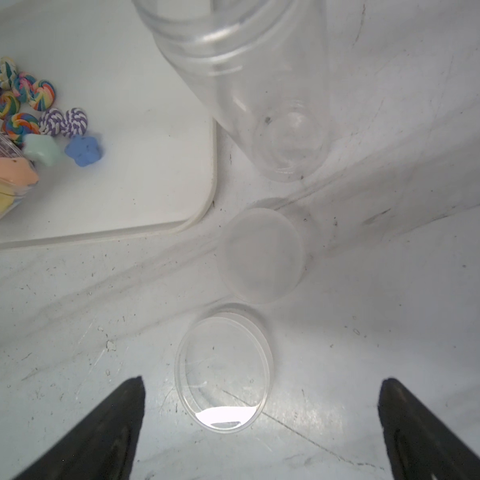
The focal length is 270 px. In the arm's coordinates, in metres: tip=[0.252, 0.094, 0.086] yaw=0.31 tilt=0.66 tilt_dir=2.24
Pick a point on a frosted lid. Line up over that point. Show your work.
Frosted lid: pixel (261, 257)
Going straight down, the gripper lands at: (294, 346)
Offset right in the picture ≈ -0.020 m
Offset up in the picture ≈ 0.052 m
Picture right, in the arm's axes = (cos(yaw), sin(yaw)) = (cos(0.31), sin(0.31)) = (0.952, 0.305)
Picture up, in the arm's axes = (-sin(yaw), cos(yaw)) = (-0.305, 0.952)
Move = offset right · picture right + offset up · picture up = -0.020 · (0.952, 0.305) + 0.052 · (-0.305, 0.952) = (-0.035, 0.043) m
New position = tip + move = (0.252, 0.094) + (-0.035, 0.043) = (0.217, 0.137) m
Distance to move = √((-0.035)² + 0.043²) = 0.055 m
Lined up already (within 0.02 m)? 0.055 ≥ 0.02, so no
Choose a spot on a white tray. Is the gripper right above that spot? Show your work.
White tray: pixel (137, 187)
Going straight down, the gripper lands at: (294, 346)
Offset right in the picture ≈ -0.119 m
Offset up in the picture ≈ 0.104 m
Picture right, in the arm's axes = (cos(yaw), sin(yaw)) = (cos(0.31), sin(0.31)) = (0.952, 0.305)
Picture up, in the arm's axes = (-sin(yaw), cos(yaw)) = (-0.305, 0.952)
Move = offset right · picture right + offset up · picture up = -0.119 · (0.952, 0.305) + 0.104 · (-0.305, 0.952) = (-0.145, 0.063) m
New position = tip + move = (0.252, 0.094) + (-0.145, 0.063) = (0.107, 0.157) m
Distance to move = √((-0.145)² + 0.063²) = 0.158 m
Lined up (within 0.02 m)? 0.158 ≥ 0.02, so no
